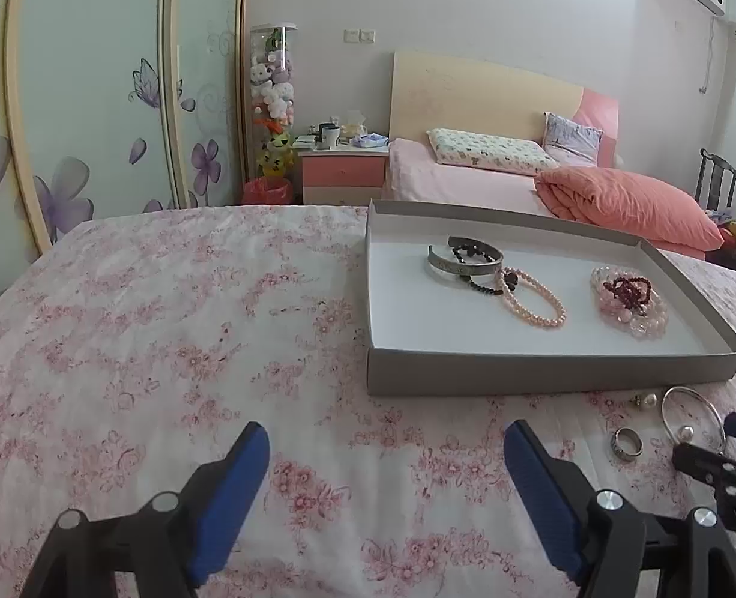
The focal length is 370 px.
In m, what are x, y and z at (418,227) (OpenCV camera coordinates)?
(0.047, -0.068, 0.347)

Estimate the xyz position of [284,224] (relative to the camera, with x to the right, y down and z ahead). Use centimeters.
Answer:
(-8.7, -7.8, 37.4)

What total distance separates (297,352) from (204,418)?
0.071 meters

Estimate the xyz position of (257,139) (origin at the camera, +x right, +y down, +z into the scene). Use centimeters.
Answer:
(-63.9, -92.8, 193.0)

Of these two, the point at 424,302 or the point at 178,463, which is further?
the point at 424,302

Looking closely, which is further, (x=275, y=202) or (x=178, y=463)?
(x=275, y=202)

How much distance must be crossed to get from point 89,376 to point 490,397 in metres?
0.258

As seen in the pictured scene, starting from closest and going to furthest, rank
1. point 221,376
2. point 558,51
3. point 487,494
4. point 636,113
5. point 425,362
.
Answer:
point 487,494 < point 425,362 < point 221,376 < point 558,51 < point 636,113

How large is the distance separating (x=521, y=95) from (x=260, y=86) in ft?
4.837

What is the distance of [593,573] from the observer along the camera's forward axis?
1.74 inches

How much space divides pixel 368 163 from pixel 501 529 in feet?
6.125

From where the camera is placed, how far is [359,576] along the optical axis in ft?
0.381

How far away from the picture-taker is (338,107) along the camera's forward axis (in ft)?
6.430

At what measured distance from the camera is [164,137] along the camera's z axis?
47.01 inches

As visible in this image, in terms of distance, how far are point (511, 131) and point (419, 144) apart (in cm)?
58.5

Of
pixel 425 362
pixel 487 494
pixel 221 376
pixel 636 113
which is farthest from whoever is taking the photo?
pixel 636 113

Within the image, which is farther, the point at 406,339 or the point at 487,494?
the point at 406,339

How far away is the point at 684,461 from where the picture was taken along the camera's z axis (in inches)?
5.46

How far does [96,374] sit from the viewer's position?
0.194m

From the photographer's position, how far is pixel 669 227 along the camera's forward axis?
3.155 feet

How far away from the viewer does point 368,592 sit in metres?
0.110

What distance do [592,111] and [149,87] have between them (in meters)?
2.364

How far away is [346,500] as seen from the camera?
0.145 m
